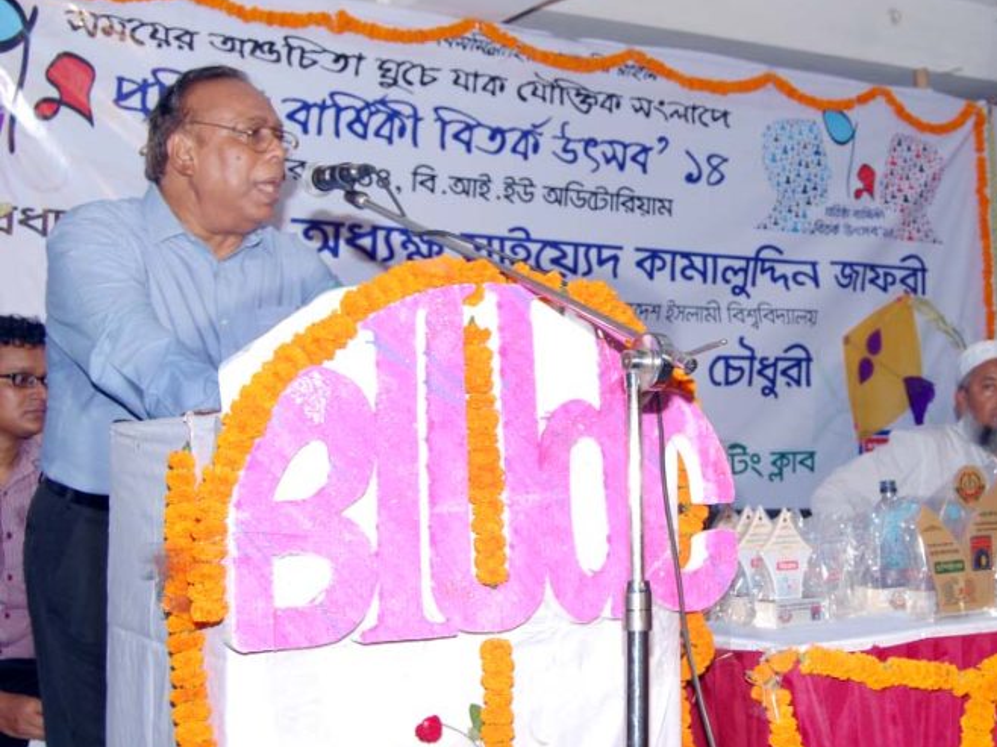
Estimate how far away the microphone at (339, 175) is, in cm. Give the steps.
Edge pixels: (309, 178), (377, 173)
True size parallel to the image plane ≈ 10.2 cm
Size in the image = sqrt((377 - 309)^2 + (178 - 173)^2) = 68 px
Focal length ≈ 1390 px
Depth = focal length * true size / size in the image = 1390 * 10.2 / 68 = 208.5 cm
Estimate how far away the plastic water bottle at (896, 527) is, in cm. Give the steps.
Edge pixels: (893, 479), (892, 588)
True size parallel to the image plane ≈ 23.5 cm
Size in the image = sqrt((893 - 892)^2 + (588 - 479)^2) = 109 px
Depth = focal length * true size / size in the image = 1390 * 23.5 / 109 = 299.7 cm
